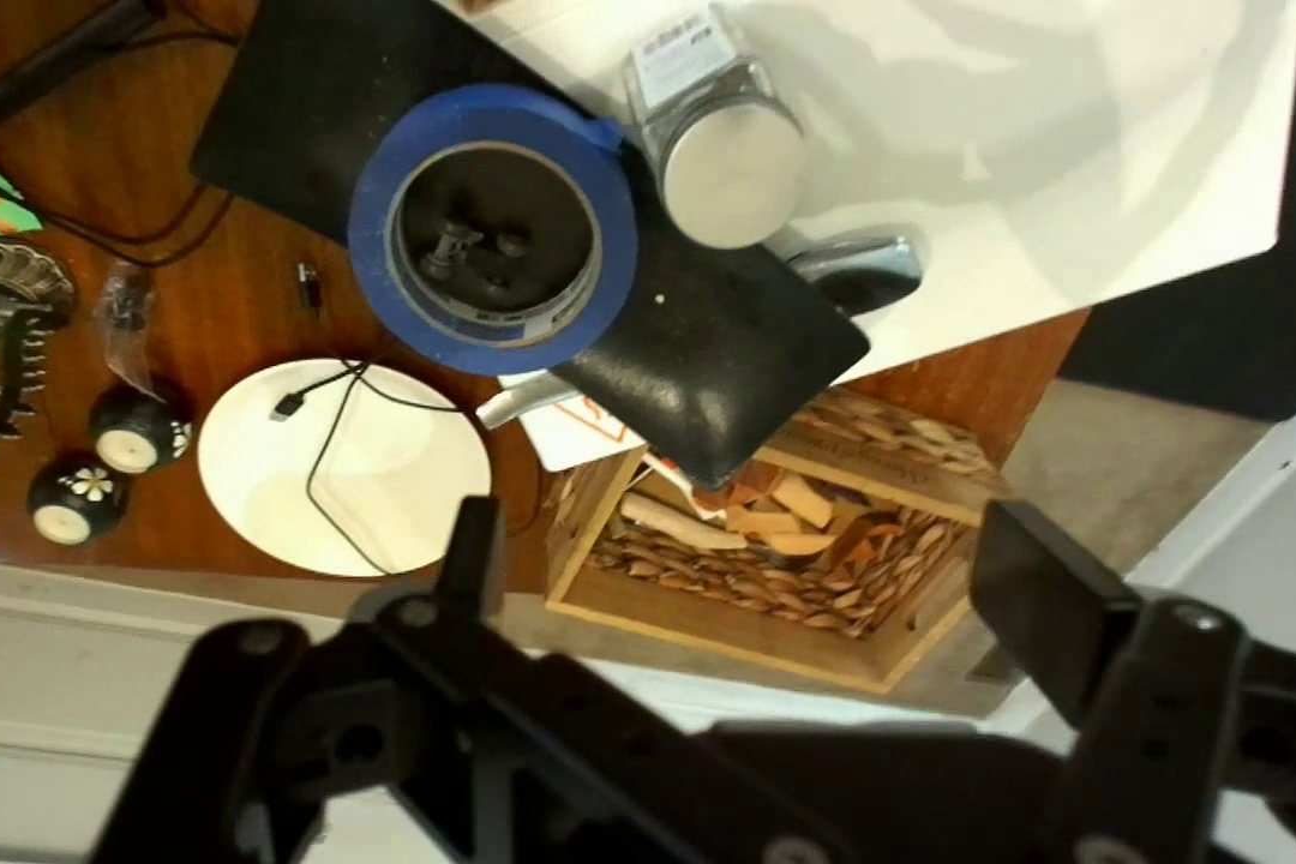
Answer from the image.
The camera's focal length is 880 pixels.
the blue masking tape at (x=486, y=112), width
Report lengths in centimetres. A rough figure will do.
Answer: The real-world width of the blue masking tape at (x=486, y=112) is close to 11 centimetres.
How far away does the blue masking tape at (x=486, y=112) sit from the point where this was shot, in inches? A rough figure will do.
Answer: The distance from the camera to the blue masking tape at (x=486, y=112) is 12 inches.
